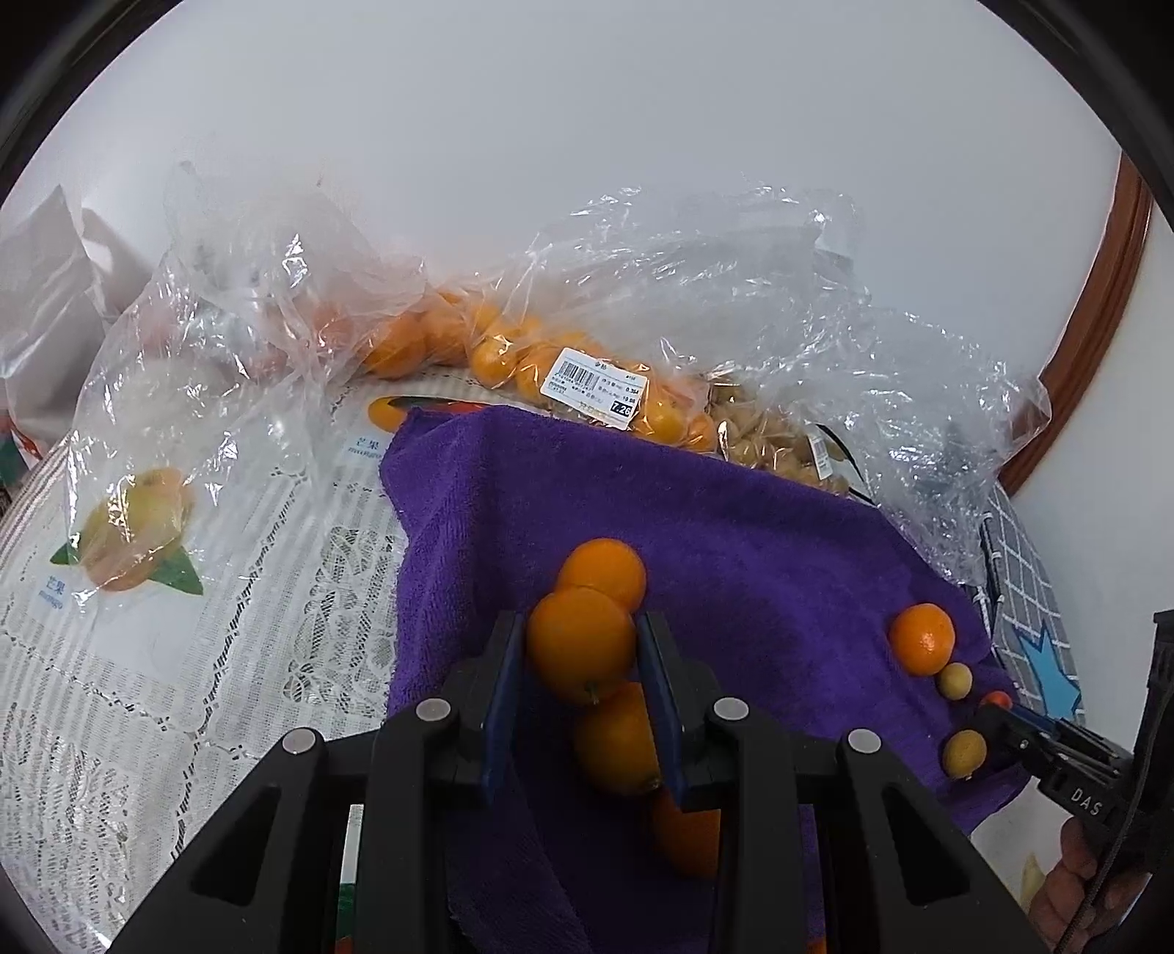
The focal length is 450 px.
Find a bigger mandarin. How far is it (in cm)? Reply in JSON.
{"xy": [605, 564], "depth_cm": 15.1}
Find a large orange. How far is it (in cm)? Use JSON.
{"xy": [580, 637], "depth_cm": 10.8}
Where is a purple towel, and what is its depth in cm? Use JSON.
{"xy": [776, 581], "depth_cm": 21.9}
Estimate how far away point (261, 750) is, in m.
0.092
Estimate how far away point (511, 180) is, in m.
0.258
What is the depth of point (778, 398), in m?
0.295
